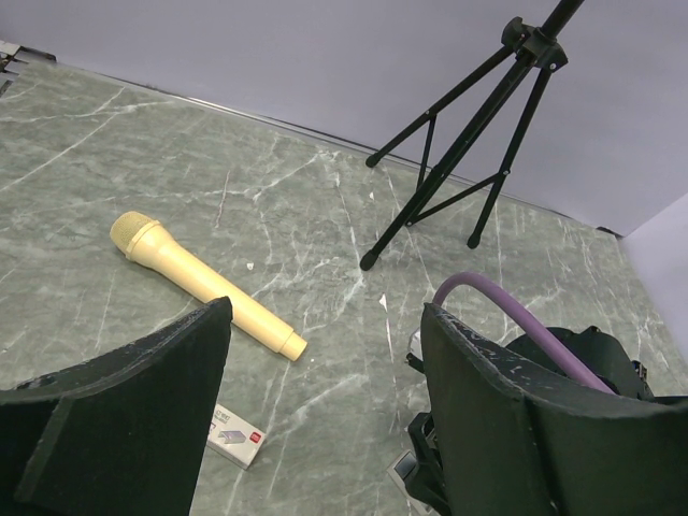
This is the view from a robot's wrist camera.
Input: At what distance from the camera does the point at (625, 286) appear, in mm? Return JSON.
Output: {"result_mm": 809}
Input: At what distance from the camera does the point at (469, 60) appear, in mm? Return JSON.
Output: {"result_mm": 634}
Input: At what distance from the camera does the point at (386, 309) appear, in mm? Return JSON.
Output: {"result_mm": 548}
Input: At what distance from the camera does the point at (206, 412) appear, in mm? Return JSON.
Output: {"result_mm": 124}
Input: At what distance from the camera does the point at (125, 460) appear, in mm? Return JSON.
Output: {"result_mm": 79}
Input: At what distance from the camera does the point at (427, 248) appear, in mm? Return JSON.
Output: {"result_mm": 647}
